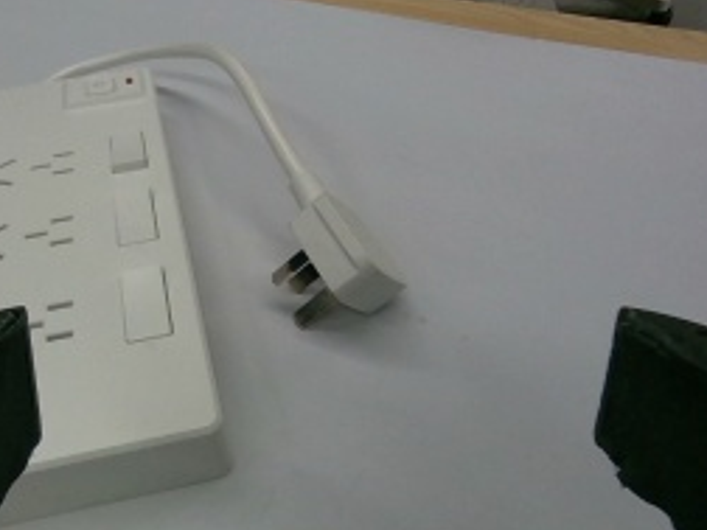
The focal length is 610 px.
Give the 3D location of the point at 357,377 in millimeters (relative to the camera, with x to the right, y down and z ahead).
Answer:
(1, 36, 196)

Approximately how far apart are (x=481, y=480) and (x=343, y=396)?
4.6cm

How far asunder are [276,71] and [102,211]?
168 millimetres

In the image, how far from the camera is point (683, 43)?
0.424 metres

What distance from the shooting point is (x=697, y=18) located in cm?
188.5

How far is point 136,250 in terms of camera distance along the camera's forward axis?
0.198 meters

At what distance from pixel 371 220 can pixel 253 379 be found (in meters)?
0.090

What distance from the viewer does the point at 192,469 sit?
0.160 metres

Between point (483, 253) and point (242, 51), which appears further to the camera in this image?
point (242, 51)

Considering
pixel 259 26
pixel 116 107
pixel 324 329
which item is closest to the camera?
pixel 324 329

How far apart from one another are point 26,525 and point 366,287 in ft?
0.390

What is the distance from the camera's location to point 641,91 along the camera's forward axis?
336mm

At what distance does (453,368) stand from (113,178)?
143 millimetres

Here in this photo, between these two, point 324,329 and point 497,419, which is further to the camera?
point 324,329

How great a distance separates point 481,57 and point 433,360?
221 mm

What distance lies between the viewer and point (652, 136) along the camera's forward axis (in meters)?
0.305

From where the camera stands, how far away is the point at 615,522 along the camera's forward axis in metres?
0.167

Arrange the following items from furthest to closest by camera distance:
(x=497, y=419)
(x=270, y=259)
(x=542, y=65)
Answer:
(x=542, y=65)
(x=270, y=259)
(x=497, y=419)

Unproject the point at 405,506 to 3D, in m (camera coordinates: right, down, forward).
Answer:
(0.014, 0.065, 0.165)

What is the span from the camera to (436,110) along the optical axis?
1.044ft

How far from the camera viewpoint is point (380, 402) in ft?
0.620

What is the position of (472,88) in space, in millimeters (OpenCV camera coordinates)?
(61, -92, 336)

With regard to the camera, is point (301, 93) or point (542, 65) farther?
point (542, 65)
